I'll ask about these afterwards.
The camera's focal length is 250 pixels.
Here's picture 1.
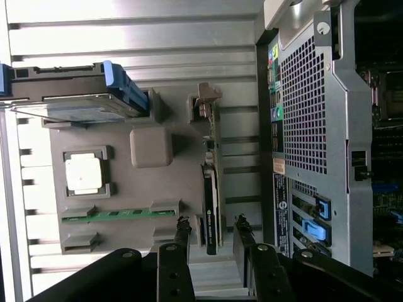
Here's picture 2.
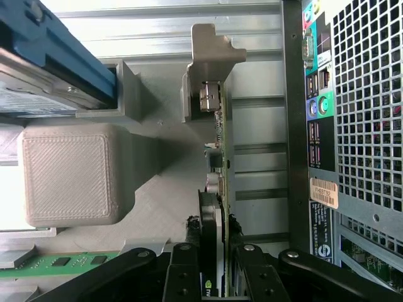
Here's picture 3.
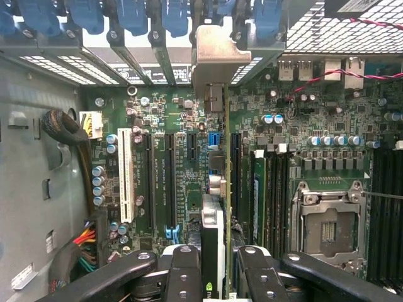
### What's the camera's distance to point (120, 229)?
23.2 centimetres.

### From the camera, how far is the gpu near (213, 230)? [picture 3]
12.0 centimetres.

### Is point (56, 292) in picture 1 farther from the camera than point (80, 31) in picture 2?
No.

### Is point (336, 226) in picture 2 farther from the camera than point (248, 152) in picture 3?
No.

